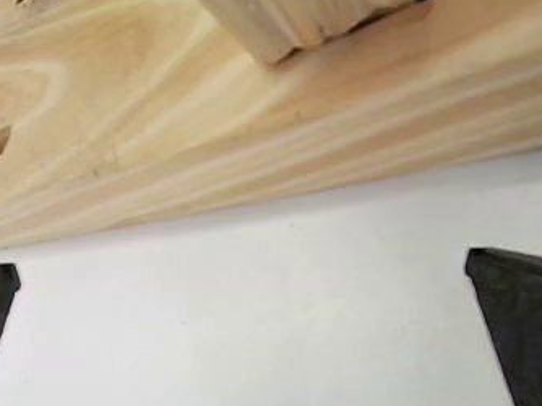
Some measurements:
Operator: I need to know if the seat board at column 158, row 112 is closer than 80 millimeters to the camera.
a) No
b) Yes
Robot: a) No
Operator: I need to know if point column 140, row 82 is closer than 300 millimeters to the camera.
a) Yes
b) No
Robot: a) Yes
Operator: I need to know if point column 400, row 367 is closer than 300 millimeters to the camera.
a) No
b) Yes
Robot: b) Yes
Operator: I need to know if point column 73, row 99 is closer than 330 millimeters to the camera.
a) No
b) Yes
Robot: b) Yes
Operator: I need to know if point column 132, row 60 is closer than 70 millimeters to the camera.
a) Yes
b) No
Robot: b) No
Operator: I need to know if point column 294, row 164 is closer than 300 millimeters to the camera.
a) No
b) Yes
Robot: b) Yes
